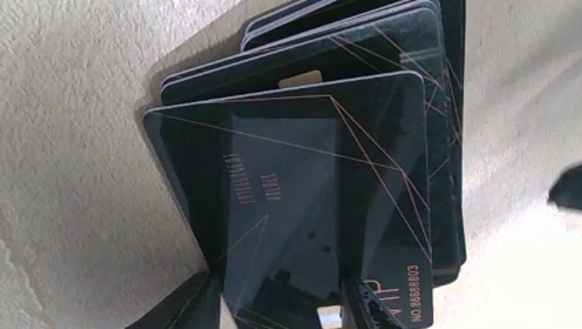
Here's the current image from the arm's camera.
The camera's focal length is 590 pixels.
Q: Camera-to-spot at pixel x=246, y=116 range, in inches? A rough figure will do. Return JSON.
A: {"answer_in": 5}
Q: Camera-to-spot at pixel x=98, y=212 range, in inches? A rough figure will do. Return JSON.
A: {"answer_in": 5}
Q: Camera-to-spot at pixel x=57, y=58 range, in inches? A rough figure will do. Return JSON.
A: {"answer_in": 4}
Q: Camera-to-spot at pixel x=235, y=22 range, in inches? A rough figure will do. Return JSON.
A: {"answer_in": 5}
Q: Camera-to-spot at pixel x=200, y=142 range, in inches? A rough figure will do. Return JSON.
A: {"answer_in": 5}
Q: Camera-to-spot at pixel x=541, y=209 range, in inches? A rough figure will do. Return JSON.
A: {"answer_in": 9}
Q: Range to the spot at pixel x=518, y=29, in inches? A rough figure will do. Return JSON.
A: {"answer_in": 6}
Q: Work out how far the spot at pixel x=200, y=142 is from the spot at pixel x=235, y=22. Report lengths in inches. A rough figure will do. Return JSON.
A: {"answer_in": 1}
